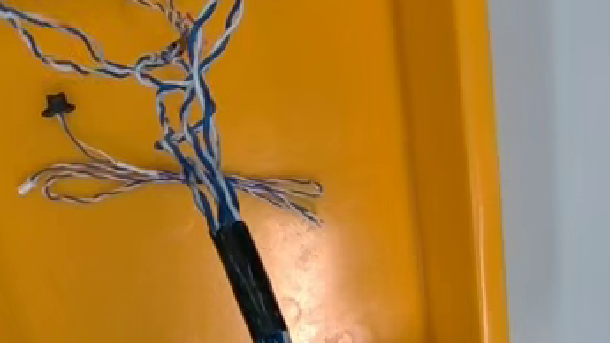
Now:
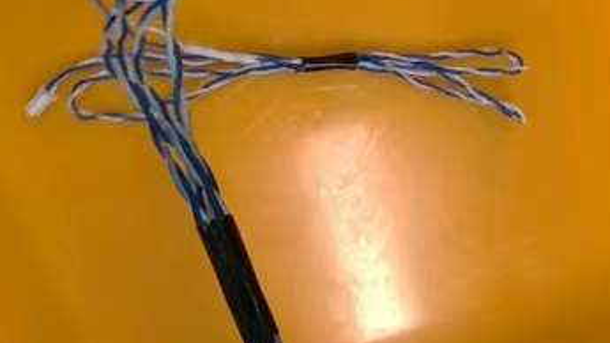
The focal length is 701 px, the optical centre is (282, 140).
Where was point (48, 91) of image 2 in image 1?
[32, 180]
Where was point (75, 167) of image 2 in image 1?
[41, 227]
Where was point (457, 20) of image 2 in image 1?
[281, 161]
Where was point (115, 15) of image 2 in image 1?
[77, 141]
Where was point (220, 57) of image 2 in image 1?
[136, 170]
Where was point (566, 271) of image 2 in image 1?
[355, 327]
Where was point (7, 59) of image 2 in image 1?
[11, 160]
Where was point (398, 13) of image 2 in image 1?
[245, 154]
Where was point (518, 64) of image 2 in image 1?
[319, 190]
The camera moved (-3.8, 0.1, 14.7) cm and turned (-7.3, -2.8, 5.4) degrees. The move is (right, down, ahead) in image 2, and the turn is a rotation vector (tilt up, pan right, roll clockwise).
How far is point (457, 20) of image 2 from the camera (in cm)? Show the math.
In image 1: (281, 161)
Lens distortion: small
Corrected for the turn = (281, 161) rotated by (7.3, 2.8, -5.4) degrees = (313, 70)
Disparity in x = 313 - 457 = -144 px
Pixels from centre = 313 - 282 = 31 px
Depth = (focal length · move right - pixels from centre · move ahead) / disparity = (701 · (-3.8) - 31 · 14.7) / (-144) = (-2663.8 - 455.7) / (-144) = -3119.5 / (-144) = 21.7 cm
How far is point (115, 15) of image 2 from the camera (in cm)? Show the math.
In image 1: (77, 141)
Lens distortion: small
Corrected for the turn = (77, 141) rotated by (7.3, 2.8, -5.4) degrees = (109, 70)
Disparity in y = 70 - 15 = 55 px
Pixels from centre = 70 - 140 = -70 px
Depth = (focal length · move down - pixels from centre · move ahead) / disparity = (701 · 0.1 - (-70) · 14.7) / 55 = (70.1 - (-1029)) / 55 = 1099.1 / 55 = 20.0 cm
